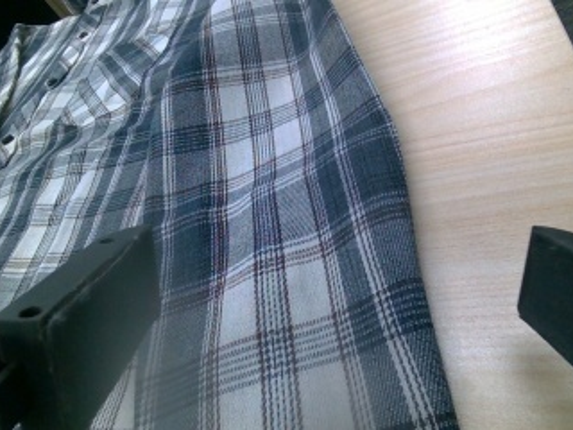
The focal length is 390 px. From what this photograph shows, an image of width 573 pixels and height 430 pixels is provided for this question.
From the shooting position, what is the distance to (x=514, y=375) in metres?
0.11

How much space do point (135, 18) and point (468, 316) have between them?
44.9 cm

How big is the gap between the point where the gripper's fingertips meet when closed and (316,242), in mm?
46

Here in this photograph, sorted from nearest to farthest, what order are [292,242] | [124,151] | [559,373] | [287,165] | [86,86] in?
[559,373] < [292,242] < [287,165] < [124,151] < [86,86]

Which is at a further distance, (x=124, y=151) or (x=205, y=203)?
(x=124, y=151)

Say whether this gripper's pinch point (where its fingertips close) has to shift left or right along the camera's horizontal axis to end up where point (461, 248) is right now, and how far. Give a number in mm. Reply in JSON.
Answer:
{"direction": "right", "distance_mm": 49}

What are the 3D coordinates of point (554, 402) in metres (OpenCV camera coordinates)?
(0.072, 0.050, 0.101)

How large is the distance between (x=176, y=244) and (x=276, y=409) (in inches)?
3.71

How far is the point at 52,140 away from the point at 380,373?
1.066ft

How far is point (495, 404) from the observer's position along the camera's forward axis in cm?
10.7

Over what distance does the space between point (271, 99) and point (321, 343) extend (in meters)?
0.15

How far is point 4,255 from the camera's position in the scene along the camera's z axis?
261 mm

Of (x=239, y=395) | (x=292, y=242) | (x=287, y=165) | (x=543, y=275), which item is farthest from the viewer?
(x=287, y=165)

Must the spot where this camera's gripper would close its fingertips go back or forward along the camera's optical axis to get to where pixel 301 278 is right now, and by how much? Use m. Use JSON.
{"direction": "forward", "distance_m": 0.038}

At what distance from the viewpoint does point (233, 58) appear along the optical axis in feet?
0.79

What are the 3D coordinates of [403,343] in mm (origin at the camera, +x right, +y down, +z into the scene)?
(37, 40, 121)

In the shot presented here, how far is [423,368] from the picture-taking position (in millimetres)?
114

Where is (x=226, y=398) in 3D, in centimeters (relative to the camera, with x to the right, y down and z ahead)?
(-2.1, 6.4, 13.5)

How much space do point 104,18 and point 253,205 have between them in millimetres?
420

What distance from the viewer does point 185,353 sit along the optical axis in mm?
154

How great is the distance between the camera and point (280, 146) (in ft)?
0.67

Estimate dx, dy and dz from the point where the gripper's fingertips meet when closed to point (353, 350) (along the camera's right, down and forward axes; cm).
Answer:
(0.9, 3.8, 1.5)

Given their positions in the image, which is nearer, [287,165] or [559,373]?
[559,373]

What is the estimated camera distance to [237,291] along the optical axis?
16.0 centimetres

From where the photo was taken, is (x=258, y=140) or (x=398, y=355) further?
(x=258, y=140)

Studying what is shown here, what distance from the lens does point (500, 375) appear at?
110 mm

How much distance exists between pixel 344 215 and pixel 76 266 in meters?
0.10
